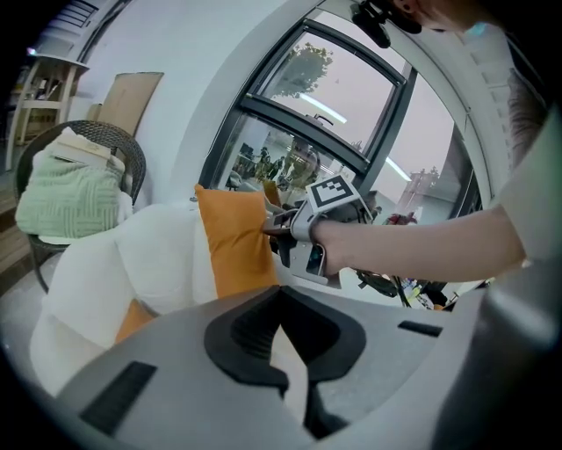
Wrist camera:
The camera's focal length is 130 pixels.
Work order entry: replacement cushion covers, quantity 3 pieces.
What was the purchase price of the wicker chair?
The price of the chair cannot be determined from the photograph.
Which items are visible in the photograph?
Cushions, a white seat, a wicker chair, windows, an arm, a gripper
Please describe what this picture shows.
In a room with large dark-framed windows, a person's outstretched arm wearing a device with a black-and-white marker reaches toward an orange cushion on a white padded seat, with part of a gripper in the foreground.
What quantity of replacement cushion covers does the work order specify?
3 pieces
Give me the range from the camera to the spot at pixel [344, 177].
Around 182 mm.
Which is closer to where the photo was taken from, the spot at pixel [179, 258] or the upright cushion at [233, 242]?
The upright cushion at [233, 242].
